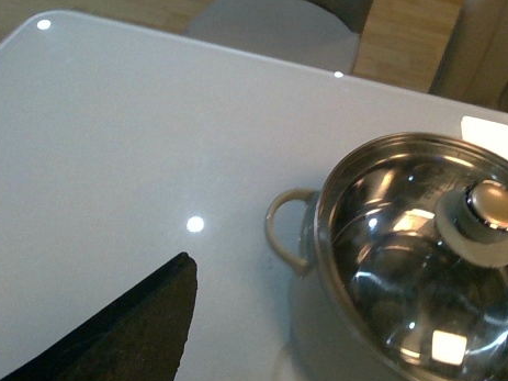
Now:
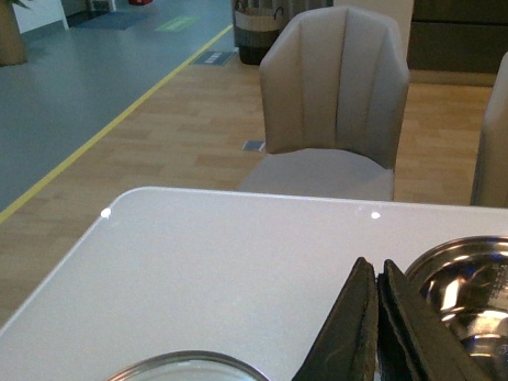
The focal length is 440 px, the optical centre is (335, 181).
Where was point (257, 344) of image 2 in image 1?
[177, 208]
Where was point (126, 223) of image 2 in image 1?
[40, 51]
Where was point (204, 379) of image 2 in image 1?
[115, 238]
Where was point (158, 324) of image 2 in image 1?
[70, 173]
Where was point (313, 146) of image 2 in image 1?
out of view
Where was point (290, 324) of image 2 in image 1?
[215, 191]
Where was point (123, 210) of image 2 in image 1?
[36, 34]
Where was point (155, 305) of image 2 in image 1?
[67, 152]
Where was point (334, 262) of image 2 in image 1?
[272, 132]
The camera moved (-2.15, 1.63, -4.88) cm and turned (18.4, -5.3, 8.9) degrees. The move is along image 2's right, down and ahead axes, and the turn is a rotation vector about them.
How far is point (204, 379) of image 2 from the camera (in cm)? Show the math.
Same point in image 1: (115, 238)
Lens distortion: small
Corrected for the turn = (115, 238) rotated by (-18.4, 5.3, -8.9) degrees = (166, 421)
Disparity in y = 421 - 379 = 42 px
Pixels from centre = 421 - 181 = 240 px
Depth = (focal length · move down - pixels from centre · move ahead) / disparity = (440 · 1.63 - 240 · (-4.88)) / 42 = (717.2 - (-1171.2)) / 42 = 1888.4 / 42 = 45.0 cm
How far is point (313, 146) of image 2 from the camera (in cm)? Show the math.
Same point in image 1: out of view, so can't triangulate
Estimated depth ≈ 159.9 cm
